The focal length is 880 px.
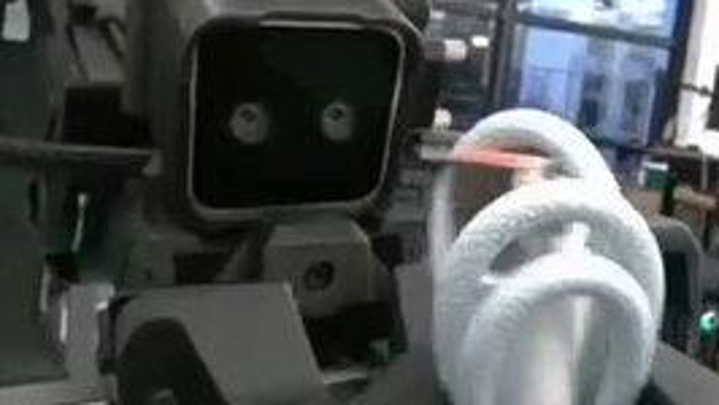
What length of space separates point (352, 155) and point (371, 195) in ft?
0.035

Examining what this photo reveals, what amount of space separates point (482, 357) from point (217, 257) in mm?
114

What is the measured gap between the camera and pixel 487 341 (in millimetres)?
83

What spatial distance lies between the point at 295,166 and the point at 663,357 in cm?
10.5

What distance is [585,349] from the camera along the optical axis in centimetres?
8.5

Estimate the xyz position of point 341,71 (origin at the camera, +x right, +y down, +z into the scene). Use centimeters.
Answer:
(-0.3, -2.6, 17.8)

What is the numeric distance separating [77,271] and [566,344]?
0.235m

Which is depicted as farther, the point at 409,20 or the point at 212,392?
the point at 409,20

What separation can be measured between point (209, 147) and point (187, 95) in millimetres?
11

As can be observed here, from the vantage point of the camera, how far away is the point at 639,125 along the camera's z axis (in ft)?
18.511

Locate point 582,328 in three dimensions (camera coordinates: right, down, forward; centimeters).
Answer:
(2.2, 1.2, 8.5)

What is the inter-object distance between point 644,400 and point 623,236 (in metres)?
0.018

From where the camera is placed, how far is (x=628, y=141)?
5.651 metres

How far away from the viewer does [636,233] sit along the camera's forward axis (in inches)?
3.32

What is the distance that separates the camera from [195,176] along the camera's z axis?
18.1 centimetres

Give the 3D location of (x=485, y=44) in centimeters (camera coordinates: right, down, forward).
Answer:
(79.2, -97.9, 543.5)

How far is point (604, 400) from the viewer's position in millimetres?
86

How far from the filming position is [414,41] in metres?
0.181

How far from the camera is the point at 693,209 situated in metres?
3.808
